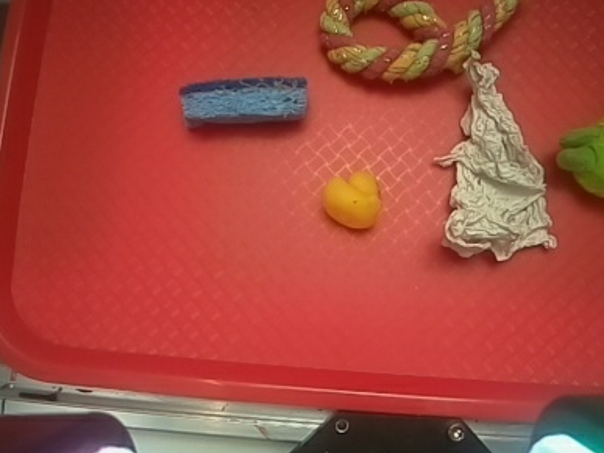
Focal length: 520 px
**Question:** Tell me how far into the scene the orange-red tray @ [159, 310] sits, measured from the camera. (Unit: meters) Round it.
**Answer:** 0.29 m

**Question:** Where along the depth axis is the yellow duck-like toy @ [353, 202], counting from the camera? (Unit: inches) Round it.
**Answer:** 11 in

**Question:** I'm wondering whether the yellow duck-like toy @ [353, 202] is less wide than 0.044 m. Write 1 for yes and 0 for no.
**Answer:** 1

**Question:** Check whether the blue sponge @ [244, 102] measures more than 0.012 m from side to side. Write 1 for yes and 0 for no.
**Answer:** 1

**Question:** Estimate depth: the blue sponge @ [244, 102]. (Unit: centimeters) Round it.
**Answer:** 28 cm

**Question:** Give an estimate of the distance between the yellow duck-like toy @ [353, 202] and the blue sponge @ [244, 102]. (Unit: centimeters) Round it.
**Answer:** 8 cm

